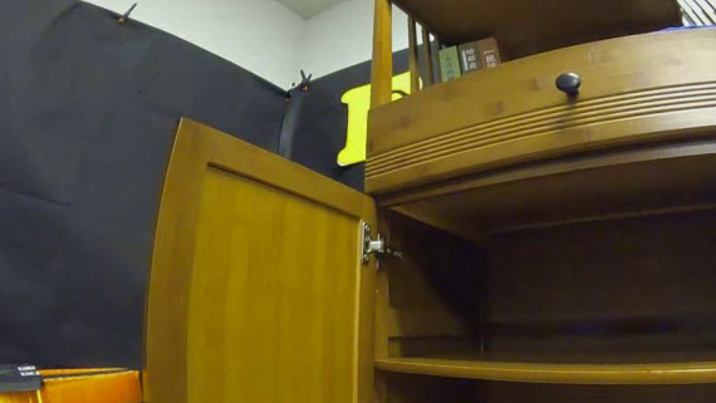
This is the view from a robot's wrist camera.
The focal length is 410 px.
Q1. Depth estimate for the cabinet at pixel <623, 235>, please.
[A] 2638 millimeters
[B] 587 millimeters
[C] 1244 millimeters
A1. B

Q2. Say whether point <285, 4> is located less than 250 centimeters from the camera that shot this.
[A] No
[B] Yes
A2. B

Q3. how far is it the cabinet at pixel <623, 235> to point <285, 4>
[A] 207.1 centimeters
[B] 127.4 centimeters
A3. A

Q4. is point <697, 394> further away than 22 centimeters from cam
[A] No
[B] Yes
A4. B

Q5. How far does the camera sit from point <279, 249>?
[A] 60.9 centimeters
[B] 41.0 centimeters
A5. B

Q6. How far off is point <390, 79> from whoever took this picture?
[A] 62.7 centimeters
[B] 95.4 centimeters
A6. A

